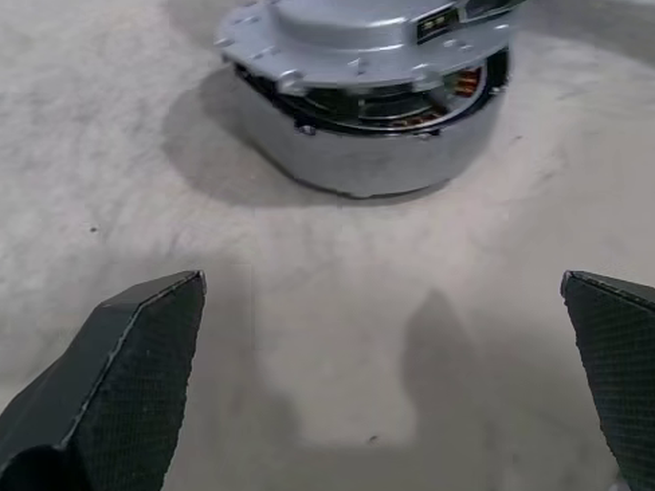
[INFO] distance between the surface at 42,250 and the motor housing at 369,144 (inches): 3.5
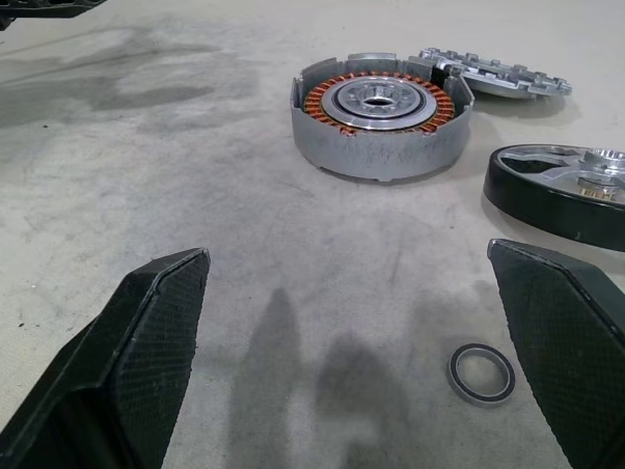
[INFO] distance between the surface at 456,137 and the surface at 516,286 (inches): 4.7
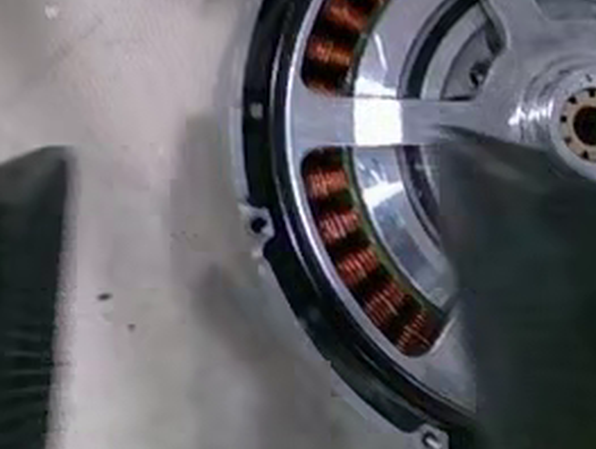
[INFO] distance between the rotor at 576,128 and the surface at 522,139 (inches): 0.3
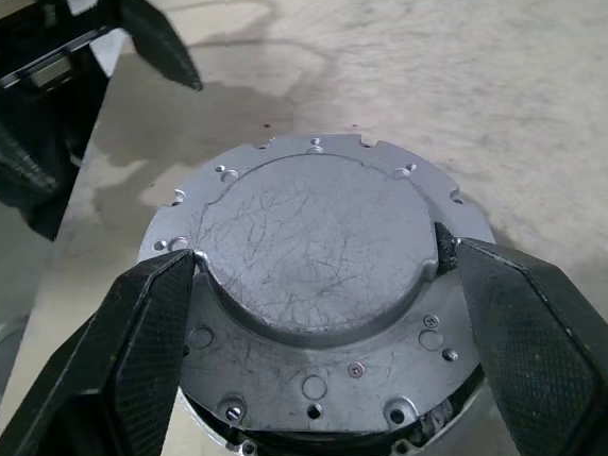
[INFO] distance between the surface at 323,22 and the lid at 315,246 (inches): 8.3
